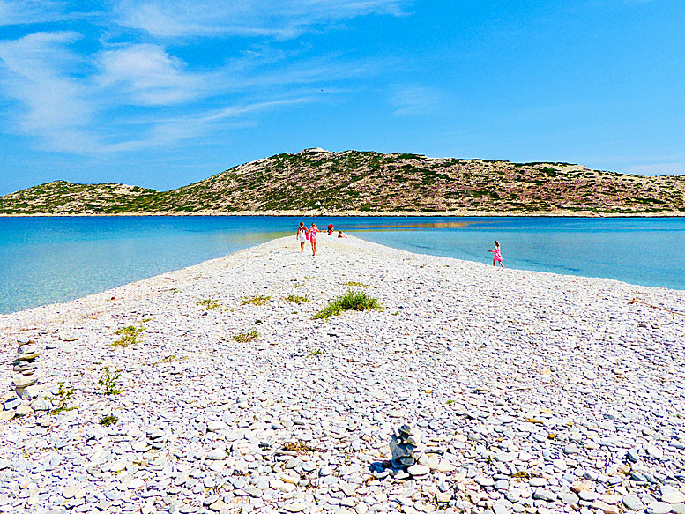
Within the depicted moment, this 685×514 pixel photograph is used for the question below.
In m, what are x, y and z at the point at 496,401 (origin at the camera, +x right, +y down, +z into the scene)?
(3.20, 3.00, 8.88)

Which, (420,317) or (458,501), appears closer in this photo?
(458,501)

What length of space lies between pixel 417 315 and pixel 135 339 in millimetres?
9373

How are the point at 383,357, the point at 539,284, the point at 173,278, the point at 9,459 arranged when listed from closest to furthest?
1. the point at 9,459
2. the point at 383,357
3. the point at 539,284
4. the point at 173,278

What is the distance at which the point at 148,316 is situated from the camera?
630 inches

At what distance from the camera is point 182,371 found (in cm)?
1083

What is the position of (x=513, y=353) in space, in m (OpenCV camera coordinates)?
(4.58, 2.61, 11.49)

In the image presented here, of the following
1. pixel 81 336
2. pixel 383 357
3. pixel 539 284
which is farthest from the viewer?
pixel 539 284

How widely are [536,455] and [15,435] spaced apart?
9.44 m

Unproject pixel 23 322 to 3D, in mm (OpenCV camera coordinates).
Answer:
(-13402, 2751, 17896)

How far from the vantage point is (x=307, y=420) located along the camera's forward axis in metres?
8.36

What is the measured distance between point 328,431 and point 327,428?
0.29ft

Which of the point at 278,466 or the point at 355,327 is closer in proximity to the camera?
the point at 278,466

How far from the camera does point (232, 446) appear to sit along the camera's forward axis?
296 inches

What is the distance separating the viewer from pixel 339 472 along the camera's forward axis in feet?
22.2

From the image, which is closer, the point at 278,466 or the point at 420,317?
the point at 278,466

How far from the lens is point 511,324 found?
14.1 meters

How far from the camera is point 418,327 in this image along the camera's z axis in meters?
13.9

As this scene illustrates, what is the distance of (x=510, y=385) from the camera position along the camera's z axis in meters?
9.61

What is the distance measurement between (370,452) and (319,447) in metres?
0.90

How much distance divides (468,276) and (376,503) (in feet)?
60.7

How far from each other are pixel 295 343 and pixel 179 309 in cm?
668

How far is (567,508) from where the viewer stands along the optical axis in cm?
583
